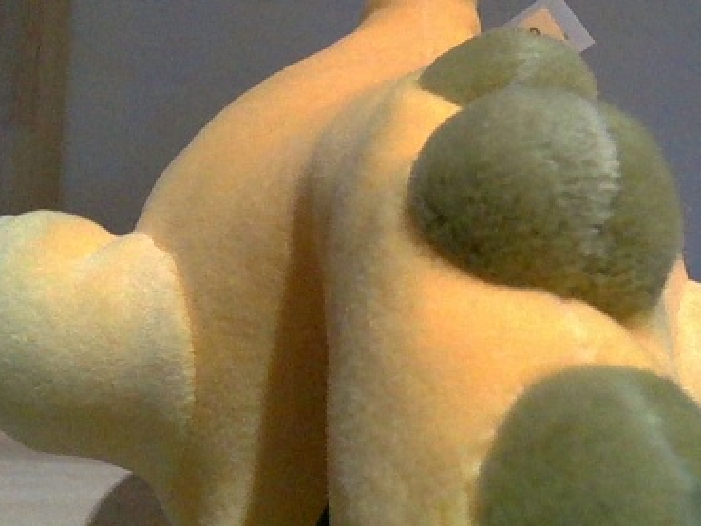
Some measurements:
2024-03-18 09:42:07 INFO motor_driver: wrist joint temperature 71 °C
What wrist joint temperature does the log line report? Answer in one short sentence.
The wrist joint temperature is 71 °C.
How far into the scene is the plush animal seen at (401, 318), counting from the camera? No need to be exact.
0.06 m
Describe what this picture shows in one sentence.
A close-up of a yellow-orange plush toy with rounded olive-green parts, in front of a gray background.
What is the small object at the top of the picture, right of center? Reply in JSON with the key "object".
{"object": "tag"}
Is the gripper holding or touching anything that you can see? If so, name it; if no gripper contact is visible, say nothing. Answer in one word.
Nothing
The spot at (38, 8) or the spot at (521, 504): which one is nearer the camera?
the spot at (521, 504)
